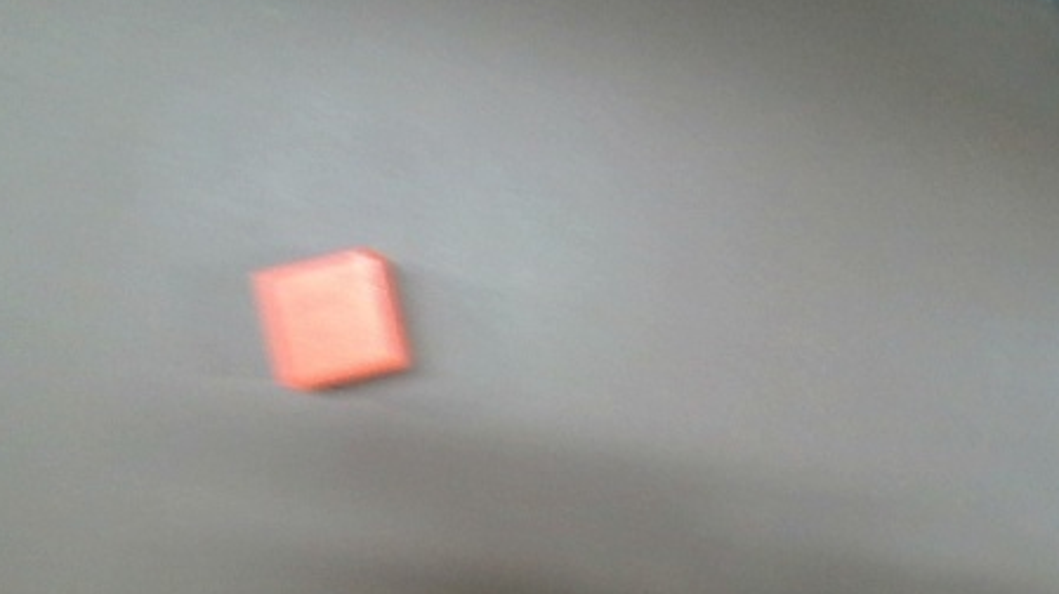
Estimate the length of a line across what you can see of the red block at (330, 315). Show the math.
Real size ≈ 5.4 cm
Opposite edges: (317, 257), (346, 383)
Size in pixels = √((346 − 317)² + (383 − 257)²) = 129 px
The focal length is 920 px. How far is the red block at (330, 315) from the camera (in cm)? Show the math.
Depth = focal length × real size / size in pixels = 920 × 5.4 / 129 = 38.5 cm
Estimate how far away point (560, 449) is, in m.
0.43
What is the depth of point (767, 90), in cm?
43.1
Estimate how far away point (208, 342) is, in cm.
42.0
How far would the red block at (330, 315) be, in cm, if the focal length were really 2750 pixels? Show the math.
Depth = focal length × real size / size in pixels = 2750 × 5.4 / 129 = 115.1 cm
